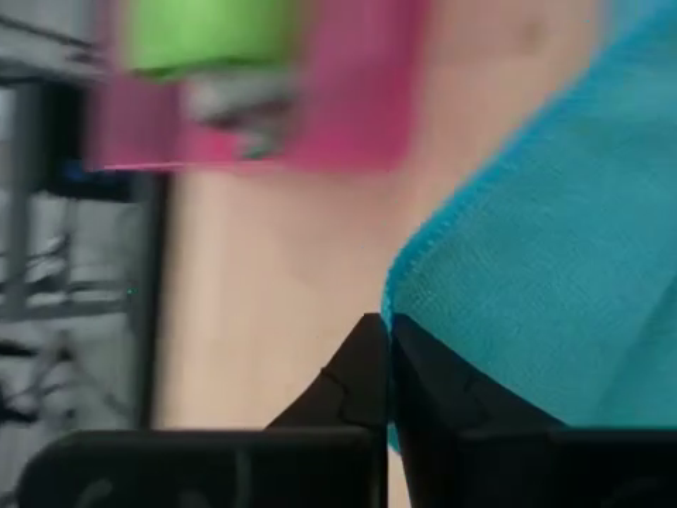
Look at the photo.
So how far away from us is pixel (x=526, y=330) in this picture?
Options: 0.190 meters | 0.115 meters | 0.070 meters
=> 0.115 meters
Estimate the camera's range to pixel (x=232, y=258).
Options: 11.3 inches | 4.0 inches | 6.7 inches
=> 11.3 inches
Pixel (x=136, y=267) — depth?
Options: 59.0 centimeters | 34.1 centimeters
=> 34.1 centimeters
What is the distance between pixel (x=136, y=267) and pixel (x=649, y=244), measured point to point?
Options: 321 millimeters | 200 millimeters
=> 321 millimeters
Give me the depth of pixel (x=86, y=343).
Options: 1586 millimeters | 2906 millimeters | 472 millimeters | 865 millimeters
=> 2906 millimeters
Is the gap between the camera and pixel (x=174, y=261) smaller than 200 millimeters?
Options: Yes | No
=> No
